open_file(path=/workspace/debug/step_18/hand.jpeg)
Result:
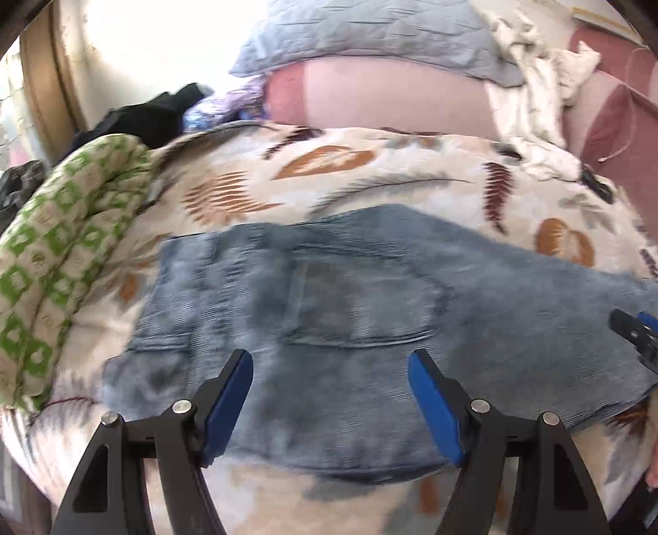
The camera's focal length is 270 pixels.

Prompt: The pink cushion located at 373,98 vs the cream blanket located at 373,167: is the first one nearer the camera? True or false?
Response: False

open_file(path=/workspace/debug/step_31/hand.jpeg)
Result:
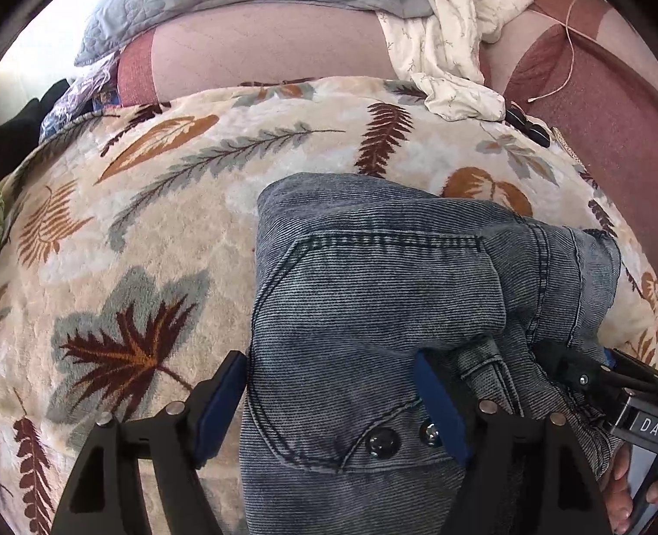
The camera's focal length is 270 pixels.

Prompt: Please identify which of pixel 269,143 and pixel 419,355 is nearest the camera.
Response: Pixel 419,355

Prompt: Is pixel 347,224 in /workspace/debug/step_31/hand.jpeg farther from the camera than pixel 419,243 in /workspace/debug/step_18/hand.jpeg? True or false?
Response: False

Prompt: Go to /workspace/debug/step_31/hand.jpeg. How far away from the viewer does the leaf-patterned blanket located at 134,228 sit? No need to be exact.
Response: 18 centimetres

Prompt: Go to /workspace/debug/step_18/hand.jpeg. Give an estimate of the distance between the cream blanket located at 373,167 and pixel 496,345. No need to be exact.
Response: 32 centimetres

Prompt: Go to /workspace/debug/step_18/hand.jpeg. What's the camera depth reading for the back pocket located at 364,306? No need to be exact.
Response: 19 centimetres

